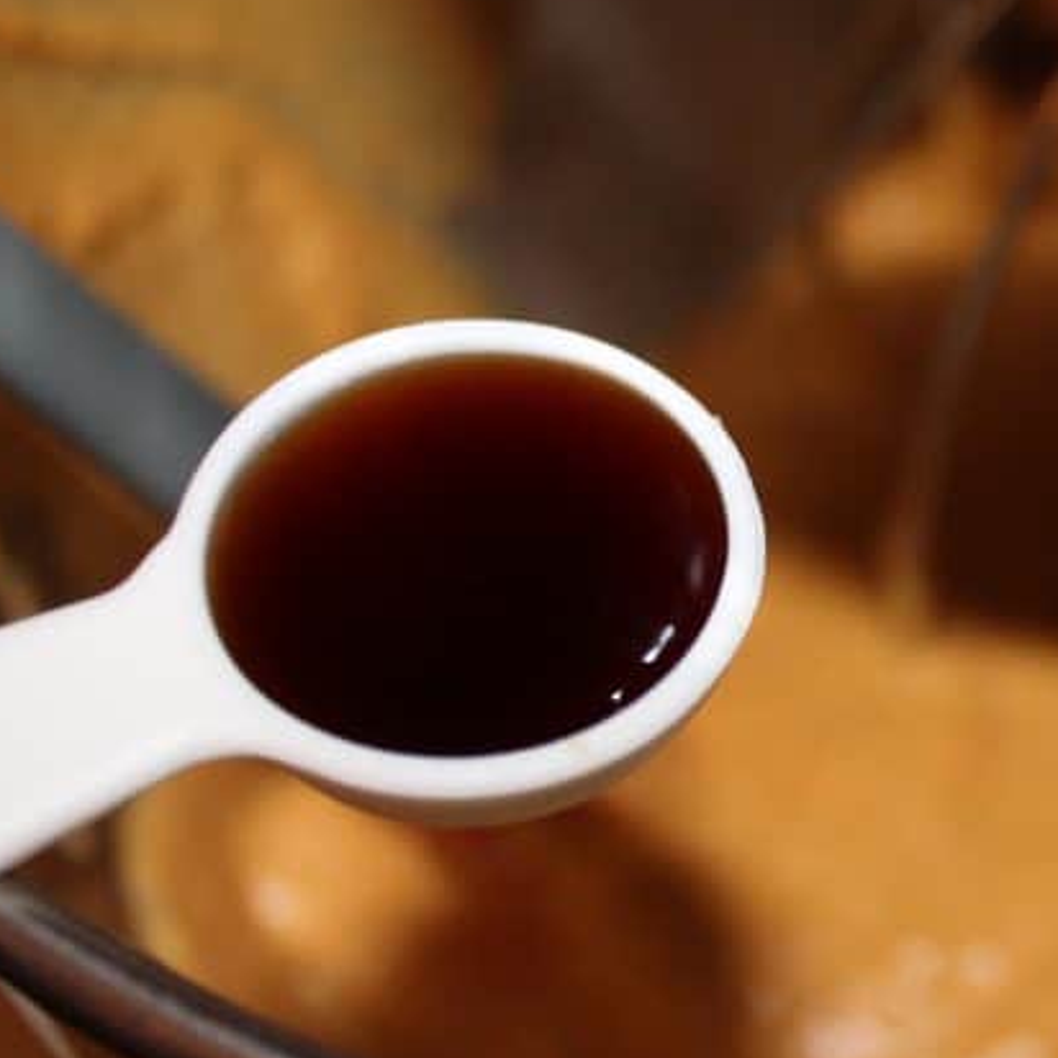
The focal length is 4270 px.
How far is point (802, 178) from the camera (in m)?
0.38
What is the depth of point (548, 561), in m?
0.26
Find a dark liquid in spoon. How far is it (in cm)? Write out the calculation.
Position in the image: (468, 555)
Endpoints: (209, 599), (720, 514)
Size in pixels = sqrt((720 - 209)**2 + (599 - 514)**2) = 518 px
True size ~ 3.1 cm
Distance = focal length * true size / size in pixels = 4270 * 3.1 / 518 = 25.6 cm
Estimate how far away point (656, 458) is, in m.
0.26
